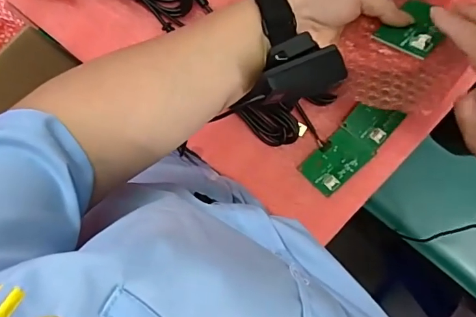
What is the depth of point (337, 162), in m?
0.44
